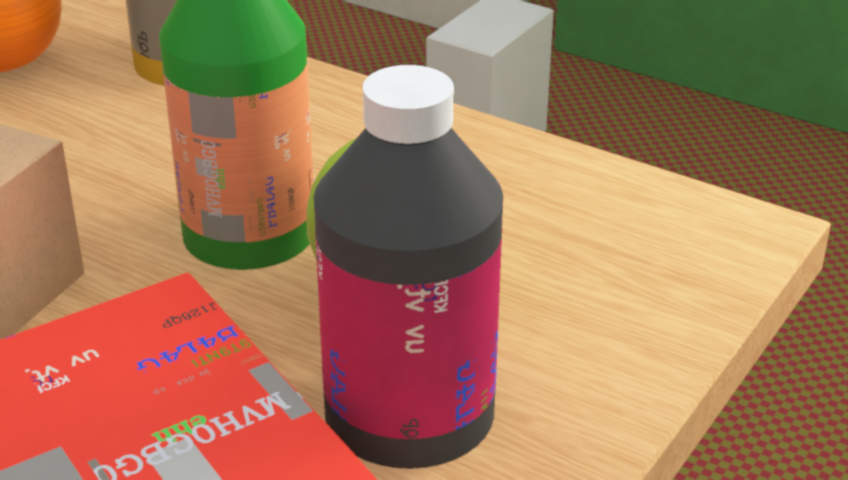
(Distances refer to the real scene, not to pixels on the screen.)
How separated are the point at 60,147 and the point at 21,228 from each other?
37 millimetres

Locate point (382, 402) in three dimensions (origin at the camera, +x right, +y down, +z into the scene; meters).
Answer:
(-0.015, 0.058, 0.500)

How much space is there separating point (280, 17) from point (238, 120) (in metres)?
0.046

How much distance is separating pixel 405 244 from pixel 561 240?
0.191 m

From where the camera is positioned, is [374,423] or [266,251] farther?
[266,251]

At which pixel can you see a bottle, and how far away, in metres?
(409, 279), 0.467 metres

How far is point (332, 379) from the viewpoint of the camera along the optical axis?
1.680 ft

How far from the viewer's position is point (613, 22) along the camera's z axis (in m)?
2.604

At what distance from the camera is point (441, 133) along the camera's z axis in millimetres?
462

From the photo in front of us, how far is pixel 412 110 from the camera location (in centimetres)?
45.1

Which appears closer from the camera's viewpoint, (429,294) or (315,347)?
(429,294)

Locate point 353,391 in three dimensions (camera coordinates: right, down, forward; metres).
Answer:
(-0.025, 0.055, 0.504)

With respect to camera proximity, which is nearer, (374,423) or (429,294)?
(429,294)

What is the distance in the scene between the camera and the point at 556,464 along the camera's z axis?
51.9 centimetres

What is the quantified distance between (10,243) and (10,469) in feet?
0.377

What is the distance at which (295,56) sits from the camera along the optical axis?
0.578m

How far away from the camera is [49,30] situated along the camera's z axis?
755mm

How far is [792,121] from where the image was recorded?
97.90 inches
